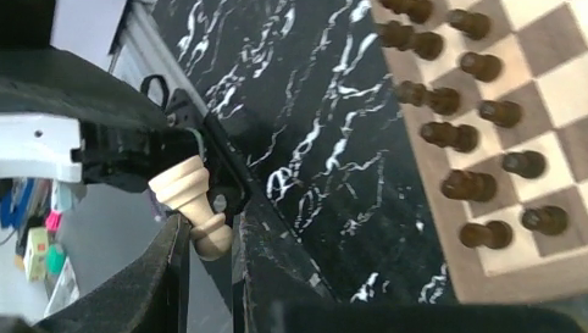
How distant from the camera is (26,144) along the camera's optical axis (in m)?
0.46

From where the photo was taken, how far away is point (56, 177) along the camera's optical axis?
47.9 centimetres

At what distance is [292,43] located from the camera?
0.49 metres

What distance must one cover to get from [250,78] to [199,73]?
10.2cm

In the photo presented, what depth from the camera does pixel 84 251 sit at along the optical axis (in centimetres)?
84.7

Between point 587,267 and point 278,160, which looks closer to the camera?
point 587,267

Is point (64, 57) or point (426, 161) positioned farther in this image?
point (426, 161)

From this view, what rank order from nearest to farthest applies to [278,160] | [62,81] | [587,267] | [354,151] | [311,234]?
[62,81] → [587,267] → [354,151] → [311,234] → [278,160]

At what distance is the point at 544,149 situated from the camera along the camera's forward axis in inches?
11.61

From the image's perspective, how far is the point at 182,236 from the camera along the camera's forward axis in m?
0.12

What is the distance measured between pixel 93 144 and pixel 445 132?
1.044 ft

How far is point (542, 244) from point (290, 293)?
0.24 metres

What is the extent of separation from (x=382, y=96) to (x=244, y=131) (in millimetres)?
175

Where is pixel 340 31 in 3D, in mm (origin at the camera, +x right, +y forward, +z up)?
(38, 447, 113)

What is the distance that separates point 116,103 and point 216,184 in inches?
14.88

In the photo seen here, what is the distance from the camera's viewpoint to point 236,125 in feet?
1.81

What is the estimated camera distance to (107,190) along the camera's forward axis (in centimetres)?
78.6

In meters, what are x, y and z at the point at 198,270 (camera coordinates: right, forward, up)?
(-0.108, 0.584, -0.116)

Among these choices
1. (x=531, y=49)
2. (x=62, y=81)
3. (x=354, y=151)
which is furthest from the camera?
(x=354, y=151)

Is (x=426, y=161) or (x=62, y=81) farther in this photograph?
(x=426, y=161)

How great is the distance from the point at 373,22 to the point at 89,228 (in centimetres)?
61.0

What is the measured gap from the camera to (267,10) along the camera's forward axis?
52.5 centimetres

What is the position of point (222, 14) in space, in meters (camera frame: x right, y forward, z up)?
(-0.081, 0.585, 0.171)
